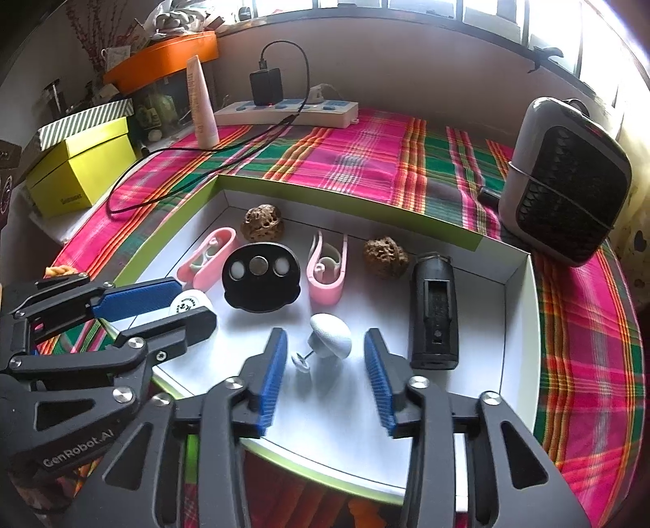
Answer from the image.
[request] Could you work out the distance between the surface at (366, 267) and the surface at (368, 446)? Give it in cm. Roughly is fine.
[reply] about 10 centimetres
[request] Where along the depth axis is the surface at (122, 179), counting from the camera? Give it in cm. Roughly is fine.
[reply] about 29 centimetres
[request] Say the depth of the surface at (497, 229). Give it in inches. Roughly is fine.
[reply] about 7 inches
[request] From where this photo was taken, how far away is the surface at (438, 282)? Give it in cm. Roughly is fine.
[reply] about 12 centimetres
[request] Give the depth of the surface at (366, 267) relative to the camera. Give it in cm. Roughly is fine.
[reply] about 15 centimetres
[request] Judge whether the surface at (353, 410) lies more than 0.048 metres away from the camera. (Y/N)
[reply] Y
